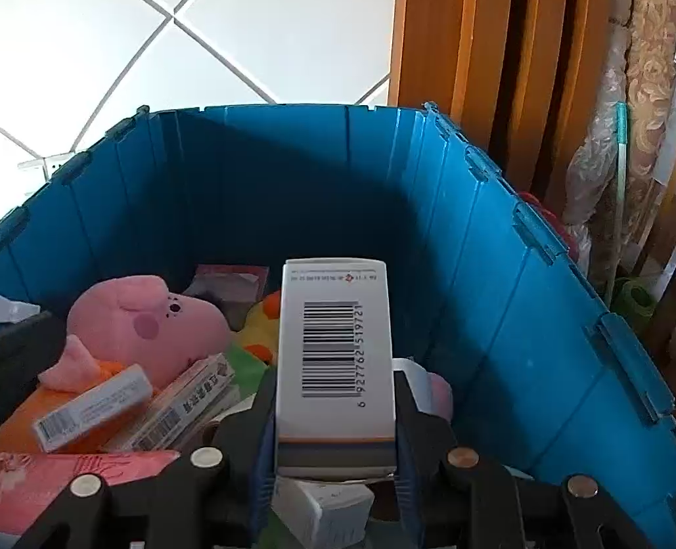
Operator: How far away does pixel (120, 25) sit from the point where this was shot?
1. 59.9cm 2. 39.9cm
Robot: 1
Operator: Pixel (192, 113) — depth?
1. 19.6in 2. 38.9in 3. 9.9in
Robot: 1
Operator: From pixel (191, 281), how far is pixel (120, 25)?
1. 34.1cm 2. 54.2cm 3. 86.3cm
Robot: 2
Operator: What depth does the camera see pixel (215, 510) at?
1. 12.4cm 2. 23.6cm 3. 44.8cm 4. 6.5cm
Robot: 4
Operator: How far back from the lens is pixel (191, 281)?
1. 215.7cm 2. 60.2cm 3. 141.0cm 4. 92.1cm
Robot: 2
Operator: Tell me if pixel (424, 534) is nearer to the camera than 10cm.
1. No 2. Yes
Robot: 2
